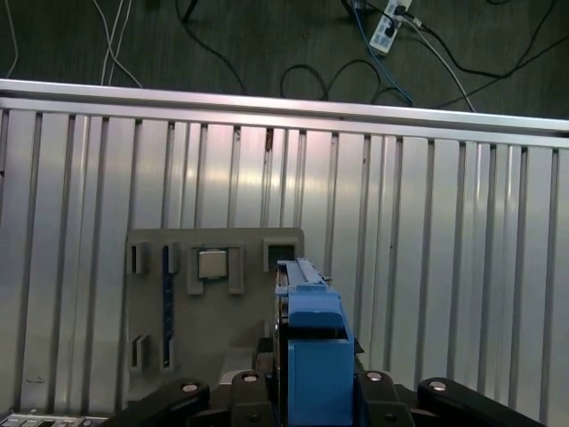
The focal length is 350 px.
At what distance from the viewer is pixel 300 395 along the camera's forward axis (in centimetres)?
10.8

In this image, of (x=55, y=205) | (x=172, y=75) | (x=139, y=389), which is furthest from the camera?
(x=172, y=75)

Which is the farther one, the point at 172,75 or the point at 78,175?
the point at 172,75

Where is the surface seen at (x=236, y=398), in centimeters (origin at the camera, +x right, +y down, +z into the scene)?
(-1.3, 5.1, 9.9)

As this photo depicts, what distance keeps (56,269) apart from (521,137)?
1.946ft

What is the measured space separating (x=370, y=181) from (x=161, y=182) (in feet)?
0.834

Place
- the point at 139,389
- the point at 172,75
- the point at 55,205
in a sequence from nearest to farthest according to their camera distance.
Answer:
the point at 139,389, the point at 55,205, the point at 172,75

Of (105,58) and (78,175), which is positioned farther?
(105,58)

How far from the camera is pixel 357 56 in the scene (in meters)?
1.292

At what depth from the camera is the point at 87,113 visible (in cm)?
42.5

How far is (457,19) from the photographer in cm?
131.1

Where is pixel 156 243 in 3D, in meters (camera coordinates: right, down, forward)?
(-0.148, 0.030, 0.413)

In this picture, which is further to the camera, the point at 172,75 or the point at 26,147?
the point at 172,75

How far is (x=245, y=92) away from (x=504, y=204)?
1.033 metres

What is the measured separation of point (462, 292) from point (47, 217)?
513mm

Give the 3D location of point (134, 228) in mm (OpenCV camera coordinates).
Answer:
(-178, 13, 423)

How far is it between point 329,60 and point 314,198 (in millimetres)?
1028

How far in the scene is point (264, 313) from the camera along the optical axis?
415 millimetres

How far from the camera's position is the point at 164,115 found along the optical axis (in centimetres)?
42.7

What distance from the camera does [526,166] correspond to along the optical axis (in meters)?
0.441

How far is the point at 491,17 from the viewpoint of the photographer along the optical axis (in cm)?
131.7

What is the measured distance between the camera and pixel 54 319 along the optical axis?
1.372ft

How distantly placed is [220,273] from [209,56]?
3.612 feet
